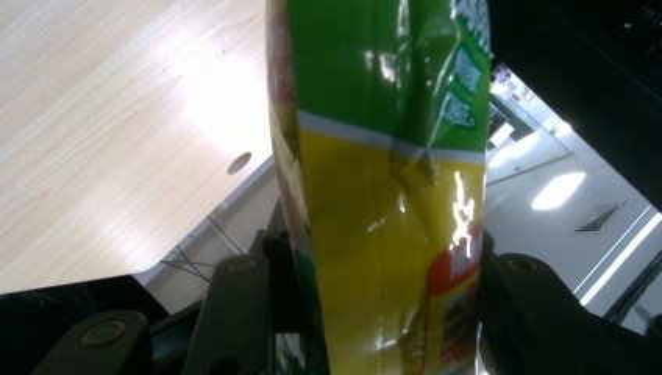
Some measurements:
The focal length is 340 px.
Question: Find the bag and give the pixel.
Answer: x=383, y=194

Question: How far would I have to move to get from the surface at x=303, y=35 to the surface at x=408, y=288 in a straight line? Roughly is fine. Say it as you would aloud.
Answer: Forty-nine millimetres.

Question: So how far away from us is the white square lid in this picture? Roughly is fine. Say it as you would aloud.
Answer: Can't see any white square lid.

